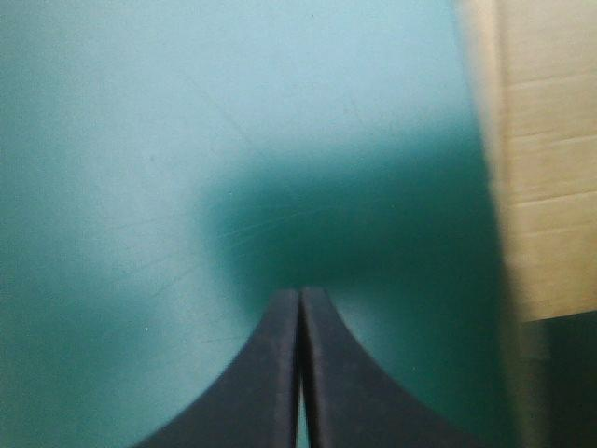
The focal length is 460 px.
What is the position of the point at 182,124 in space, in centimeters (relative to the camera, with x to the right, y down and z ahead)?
(-7.4, -5.0, 30.3)

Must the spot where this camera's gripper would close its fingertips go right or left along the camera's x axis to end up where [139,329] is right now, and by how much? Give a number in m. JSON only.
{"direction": "left", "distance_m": 0.093}

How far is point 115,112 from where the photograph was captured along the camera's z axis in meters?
0.289

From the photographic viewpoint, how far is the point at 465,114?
1.286 feet

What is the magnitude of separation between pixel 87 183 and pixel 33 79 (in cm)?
6.9

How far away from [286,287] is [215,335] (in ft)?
0.183

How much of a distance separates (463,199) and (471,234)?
0.029 meters

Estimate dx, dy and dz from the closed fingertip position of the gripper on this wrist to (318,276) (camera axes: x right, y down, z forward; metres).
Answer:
(0.015, 0.021, 0.201)

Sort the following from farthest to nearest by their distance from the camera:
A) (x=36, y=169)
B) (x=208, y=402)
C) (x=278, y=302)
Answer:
1. (x=36, y=169)
2. (x=278, y=302)
3. (x=208, y=402)

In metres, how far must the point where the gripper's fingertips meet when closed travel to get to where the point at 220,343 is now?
0.185

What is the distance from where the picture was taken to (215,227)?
300 millimetres

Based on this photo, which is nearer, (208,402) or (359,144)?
(208,402)

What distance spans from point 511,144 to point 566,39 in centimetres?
11.1

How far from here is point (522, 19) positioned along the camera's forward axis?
0.413m

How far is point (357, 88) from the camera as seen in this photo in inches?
14.10

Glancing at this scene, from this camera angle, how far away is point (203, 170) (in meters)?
0.303

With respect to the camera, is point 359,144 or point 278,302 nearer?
point 278,302

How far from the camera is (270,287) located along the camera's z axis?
1.008 ft

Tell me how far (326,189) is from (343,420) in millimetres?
273

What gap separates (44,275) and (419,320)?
0.251 meters

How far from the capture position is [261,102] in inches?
12.87

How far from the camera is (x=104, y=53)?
293mm

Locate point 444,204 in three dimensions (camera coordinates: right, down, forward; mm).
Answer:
(119, 3, 369)

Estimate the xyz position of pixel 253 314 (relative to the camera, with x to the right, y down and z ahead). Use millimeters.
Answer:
(-27, 74, 300)

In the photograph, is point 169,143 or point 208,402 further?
point 169,143

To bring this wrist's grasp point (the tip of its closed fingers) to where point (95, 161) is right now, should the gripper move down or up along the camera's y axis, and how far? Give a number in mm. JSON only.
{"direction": "up", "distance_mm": 56}

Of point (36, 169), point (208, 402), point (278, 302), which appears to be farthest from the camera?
point (36, 169)
